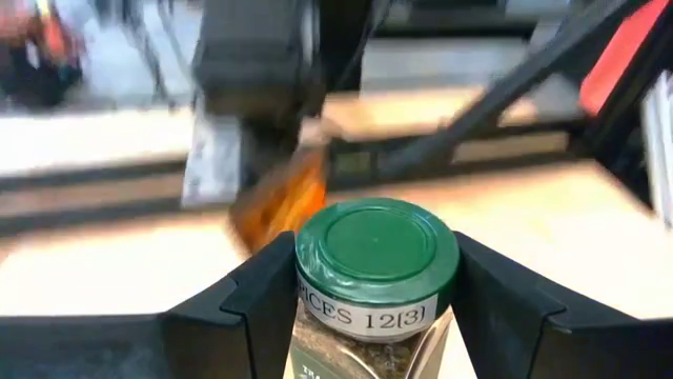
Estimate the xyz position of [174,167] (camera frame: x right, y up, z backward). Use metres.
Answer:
(-0.161, 0.024, -0.331)

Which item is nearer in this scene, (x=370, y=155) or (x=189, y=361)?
(x=189, y=361)

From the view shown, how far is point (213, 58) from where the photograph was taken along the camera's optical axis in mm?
222

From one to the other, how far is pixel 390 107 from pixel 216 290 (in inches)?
16.42

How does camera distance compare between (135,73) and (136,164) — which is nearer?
(136,164)

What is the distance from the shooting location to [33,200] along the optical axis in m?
0.301

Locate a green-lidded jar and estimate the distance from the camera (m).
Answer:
(375,276), 0.078 m

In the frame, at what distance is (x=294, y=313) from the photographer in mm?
93

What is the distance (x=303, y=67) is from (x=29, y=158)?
333 millimetres

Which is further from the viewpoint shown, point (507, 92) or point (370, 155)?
point (370, 155)

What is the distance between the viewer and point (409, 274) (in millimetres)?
79

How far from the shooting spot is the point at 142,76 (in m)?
2.173

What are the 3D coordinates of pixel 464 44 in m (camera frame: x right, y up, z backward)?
(0.204, 0.242, -0.554)

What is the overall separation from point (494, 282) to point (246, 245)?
0.129 metres

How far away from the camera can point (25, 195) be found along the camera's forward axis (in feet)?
1.005

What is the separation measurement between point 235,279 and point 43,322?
3.9cm

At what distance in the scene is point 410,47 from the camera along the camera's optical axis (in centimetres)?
55.0

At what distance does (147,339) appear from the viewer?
1.36 inches
